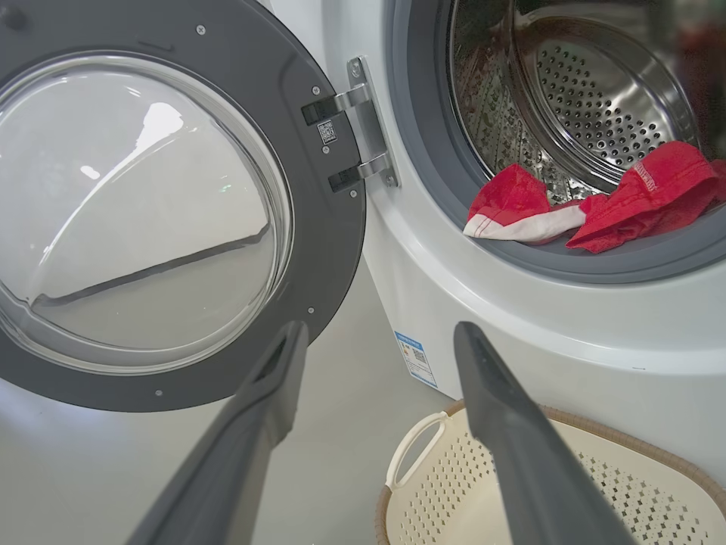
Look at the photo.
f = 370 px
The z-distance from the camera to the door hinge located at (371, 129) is 39.8 cm.
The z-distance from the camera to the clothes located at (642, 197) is 28.3 cm.
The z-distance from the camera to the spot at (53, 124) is 30.1 cm.
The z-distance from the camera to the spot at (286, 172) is 37.3 cm.
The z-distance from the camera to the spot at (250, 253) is 38.9 cm.
